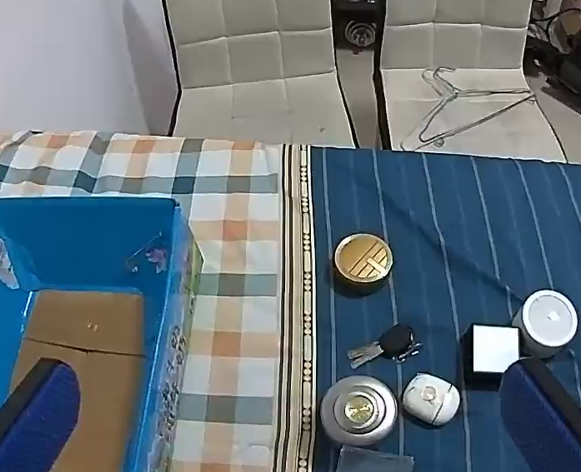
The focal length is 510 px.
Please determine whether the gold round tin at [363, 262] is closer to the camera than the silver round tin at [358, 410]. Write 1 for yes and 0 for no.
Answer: 0
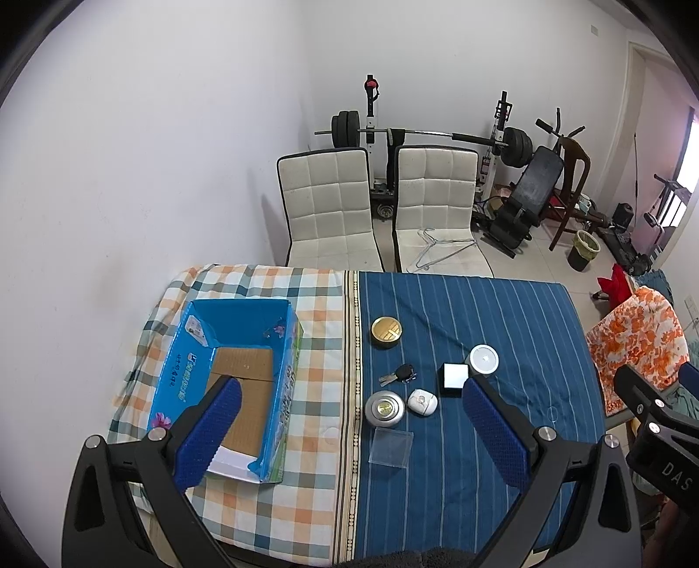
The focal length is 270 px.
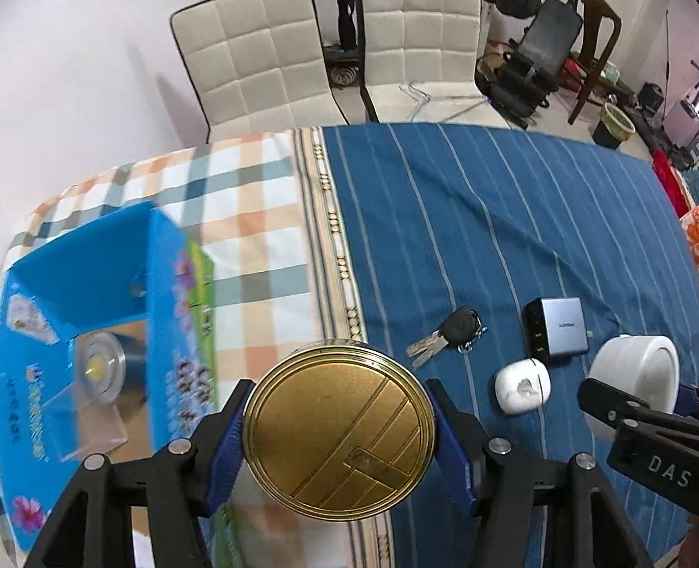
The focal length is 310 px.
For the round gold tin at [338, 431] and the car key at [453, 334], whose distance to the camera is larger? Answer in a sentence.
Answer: The farther one is the car key.
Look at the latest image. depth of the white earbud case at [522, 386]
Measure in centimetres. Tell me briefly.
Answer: Close to 22.5 centimeters.
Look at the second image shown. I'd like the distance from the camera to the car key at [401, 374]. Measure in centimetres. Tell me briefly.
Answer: Looks like 51.0 centimeters.
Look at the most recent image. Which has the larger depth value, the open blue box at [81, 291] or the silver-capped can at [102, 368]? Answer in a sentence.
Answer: The open blue box is more distant.
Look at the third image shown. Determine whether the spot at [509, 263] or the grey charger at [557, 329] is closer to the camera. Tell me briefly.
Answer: Should be the grey charger at [557, 329].
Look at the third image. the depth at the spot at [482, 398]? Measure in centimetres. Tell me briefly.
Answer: 24.1 centimeters, roughly.
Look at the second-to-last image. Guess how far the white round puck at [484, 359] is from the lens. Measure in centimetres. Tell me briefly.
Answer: Roughly 48.7 centimeters.
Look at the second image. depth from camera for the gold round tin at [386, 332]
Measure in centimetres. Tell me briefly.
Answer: Around 55.4 centimeters.
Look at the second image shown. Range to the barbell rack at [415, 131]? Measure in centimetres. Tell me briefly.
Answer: 159.5 centimeters or so.
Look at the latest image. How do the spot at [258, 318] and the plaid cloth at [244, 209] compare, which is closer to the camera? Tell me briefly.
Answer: Should be the spot at [258, 318].
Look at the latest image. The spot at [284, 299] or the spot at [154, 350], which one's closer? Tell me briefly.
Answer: Looks like the spot at [154, 350].
